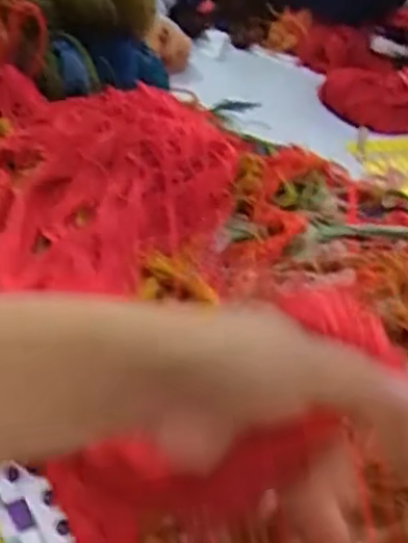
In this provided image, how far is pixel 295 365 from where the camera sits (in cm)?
26.0

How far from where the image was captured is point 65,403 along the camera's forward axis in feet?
0.887

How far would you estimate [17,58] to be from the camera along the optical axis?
803mm

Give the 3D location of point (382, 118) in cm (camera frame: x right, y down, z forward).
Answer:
(23.5, -19.9, 90.5)

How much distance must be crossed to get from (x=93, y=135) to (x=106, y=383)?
0.396m

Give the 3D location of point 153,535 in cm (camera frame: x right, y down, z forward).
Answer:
(-3.1, 15.9, 38.7)

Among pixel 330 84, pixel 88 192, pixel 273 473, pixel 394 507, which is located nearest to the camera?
pixel 273 473

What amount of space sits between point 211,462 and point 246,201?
365 millimetres

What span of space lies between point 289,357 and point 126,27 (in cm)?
62.9

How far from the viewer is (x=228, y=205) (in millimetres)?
602

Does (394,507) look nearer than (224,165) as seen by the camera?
Yes

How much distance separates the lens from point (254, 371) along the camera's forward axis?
260 millimetres

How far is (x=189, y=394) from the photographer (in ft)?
0.865

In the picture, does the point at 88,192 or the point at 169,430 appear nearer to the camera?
the point at 169,430

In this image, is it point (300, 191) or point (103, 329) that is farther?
point (300, 191)

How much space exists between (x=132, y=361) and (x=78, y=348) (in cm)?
2.4

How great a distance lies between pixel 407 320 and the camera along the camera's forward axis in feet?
1.539

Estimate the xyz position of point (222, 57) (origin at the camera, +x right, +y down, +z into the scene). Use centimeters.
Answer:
(2.7, -30.9, 102.3)

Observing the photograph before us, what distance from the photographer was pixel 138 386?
0.864 ft

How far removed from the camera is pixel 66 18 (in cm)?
79.1

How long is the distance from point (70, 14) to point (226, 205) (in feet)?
1.108

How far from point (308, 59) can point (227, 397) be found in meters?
0.855

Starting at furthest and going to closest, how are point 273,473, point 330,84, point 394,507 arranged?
point 330,84
point 394,507
point 273,473
